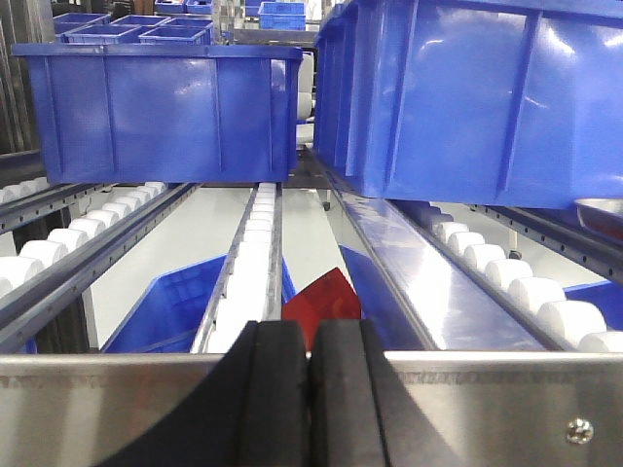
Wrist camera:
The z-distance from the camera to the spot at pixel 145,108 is 60 cm.
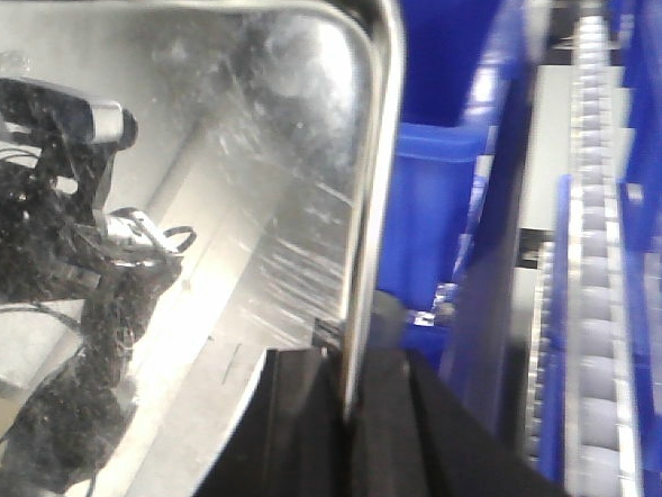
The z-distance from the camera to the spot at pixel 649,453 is 31 cm.
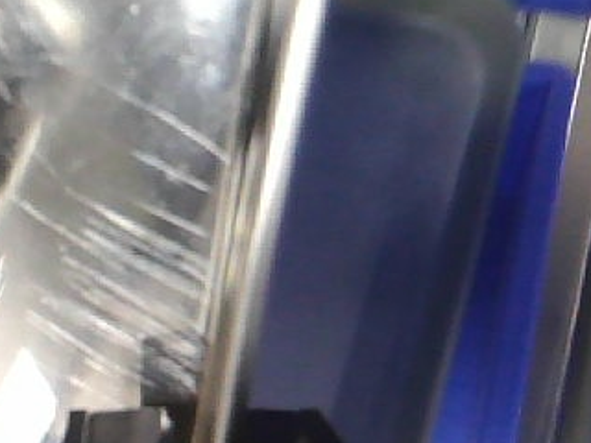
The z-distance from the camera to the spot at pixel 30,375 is 16 cm.
